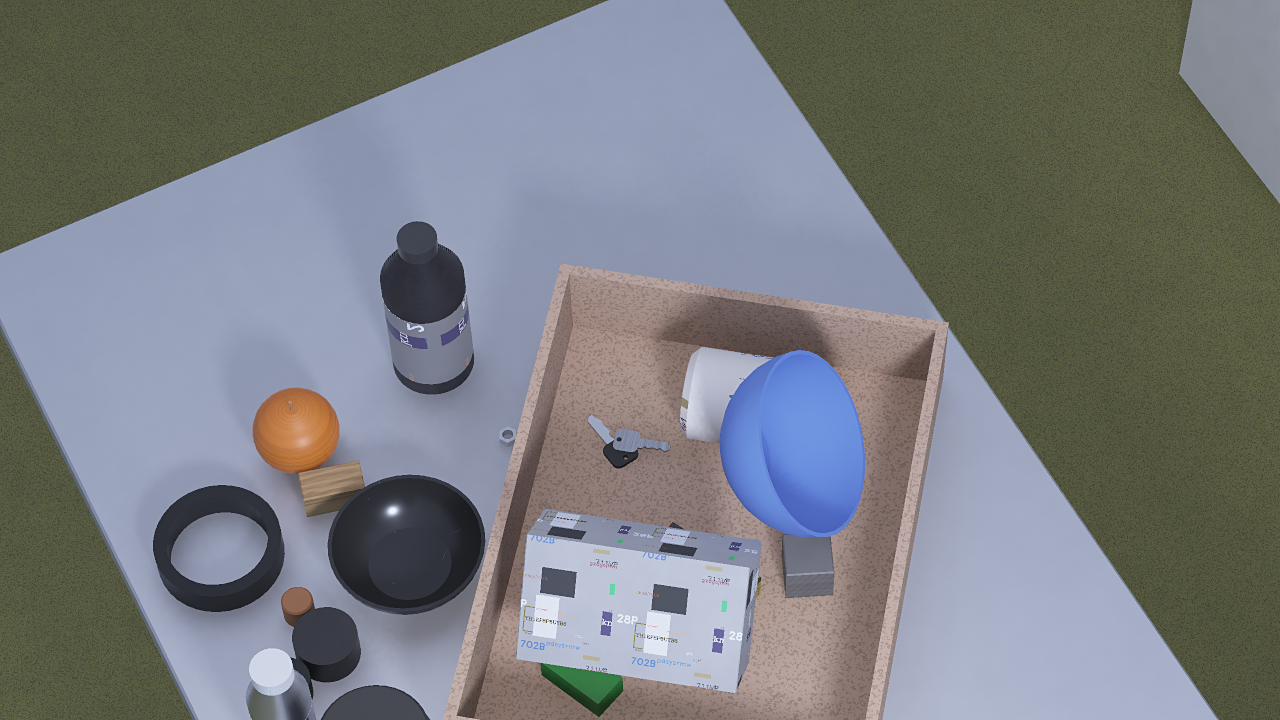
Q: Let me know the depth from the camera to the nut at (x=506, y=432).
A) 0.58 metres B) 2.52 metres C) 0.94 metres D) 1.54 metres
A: B)
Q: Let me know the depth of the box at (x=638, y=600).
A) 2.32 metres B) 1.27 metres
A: A)
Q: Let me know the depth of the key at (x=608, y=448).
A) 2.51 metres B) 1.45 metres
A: A)
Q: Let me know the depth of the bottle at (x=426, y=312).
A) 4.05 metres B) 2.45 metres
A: B)
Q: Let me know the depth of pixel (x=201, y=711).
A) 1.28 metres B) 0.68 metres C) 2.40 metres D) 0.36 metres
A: C)
